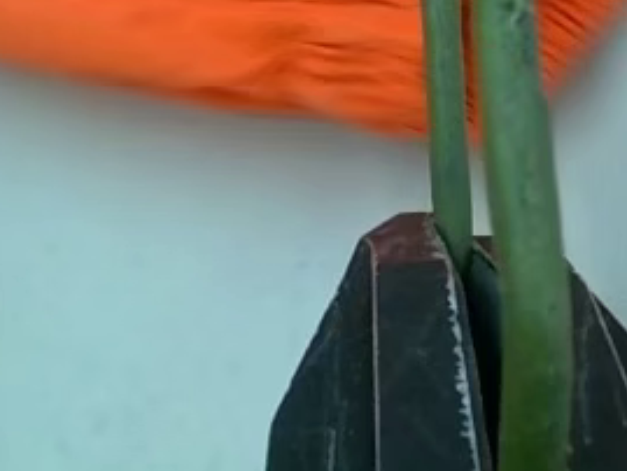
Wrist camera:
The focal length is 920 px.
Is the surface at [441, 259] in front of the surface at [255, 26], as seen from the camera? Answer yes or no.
yes
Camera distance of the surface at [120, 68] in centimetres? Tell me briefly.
It's 16 centimetres away.
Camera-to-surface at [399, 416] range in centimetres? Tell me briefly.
I'd say 6 centimetres.
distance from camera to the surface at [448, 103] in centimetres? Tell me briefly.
Around 9 centimetres.
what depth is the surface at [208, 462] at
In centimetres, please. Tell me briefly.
Its depth is about 16 centimetres.
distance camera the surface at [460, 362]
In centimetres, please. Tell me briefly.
Estimated at 7 centimetres.
